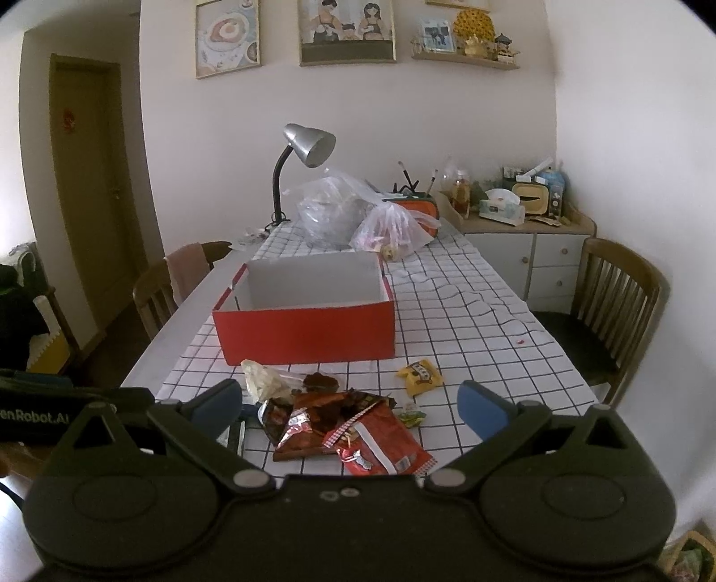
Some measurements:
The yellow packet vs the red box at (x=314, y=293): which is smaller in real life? yellow packet
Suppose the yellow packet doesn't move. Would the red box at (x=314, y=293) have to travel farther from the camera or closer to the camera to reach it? closer
